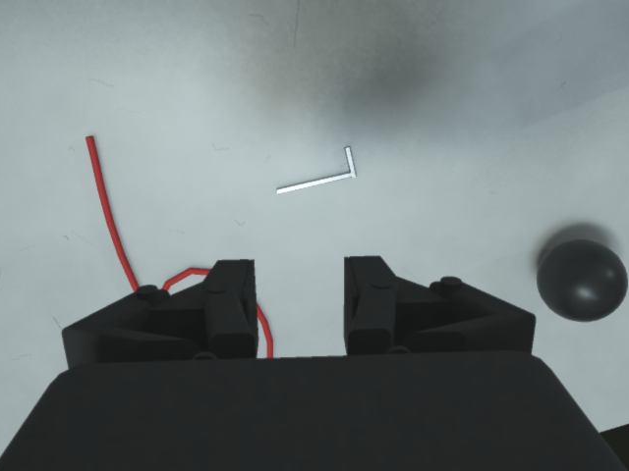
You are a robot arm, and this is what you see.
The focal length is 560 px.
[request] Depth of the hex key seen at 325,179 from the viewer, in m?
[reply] roughly 0.272 m
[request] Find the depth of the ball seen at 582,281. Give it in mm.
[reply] roughly 255 mm
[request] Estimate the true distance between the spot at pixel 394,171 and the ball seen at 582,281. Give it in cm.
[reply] roughly 9.9 cm
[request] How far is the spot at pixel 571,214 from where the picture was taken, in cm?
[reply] roughly 28.2 cm
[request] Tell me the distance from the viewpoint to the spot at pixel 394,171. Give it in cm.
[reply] roughly 27.4 cm
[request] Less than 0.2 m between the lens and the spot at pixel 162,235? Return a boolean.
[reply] false
